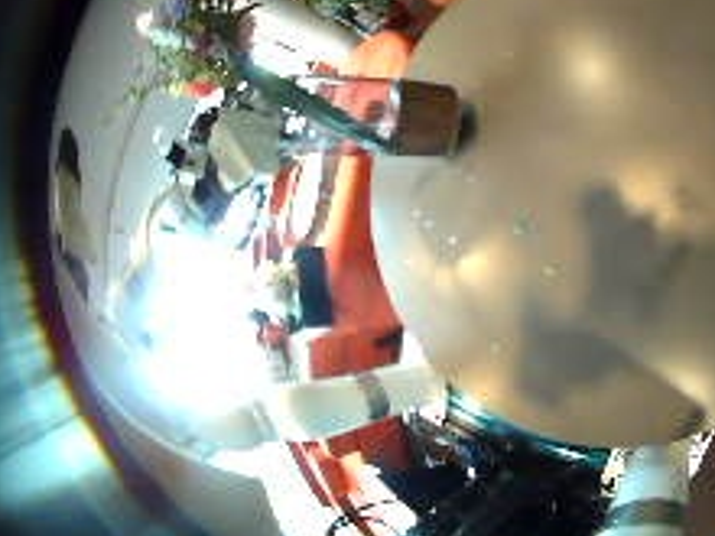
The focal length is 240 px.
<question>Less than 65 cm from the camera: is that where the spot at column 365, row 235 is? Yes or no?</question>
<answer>no</answer>
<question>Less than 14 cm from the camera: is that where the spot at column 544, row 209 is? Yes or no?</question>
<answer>no</answer>
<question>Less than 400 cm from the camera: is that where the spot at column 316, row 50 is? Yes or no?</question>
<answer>yes</answer>
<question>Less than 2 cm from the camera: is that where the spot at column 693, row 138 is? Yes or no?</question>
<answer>no</answer>
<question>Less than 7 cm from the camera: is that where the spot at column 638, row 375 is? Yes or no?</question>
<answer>no</answer>
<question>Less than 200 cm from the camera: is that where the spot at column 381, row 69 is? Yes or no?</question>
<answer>yes</answer>
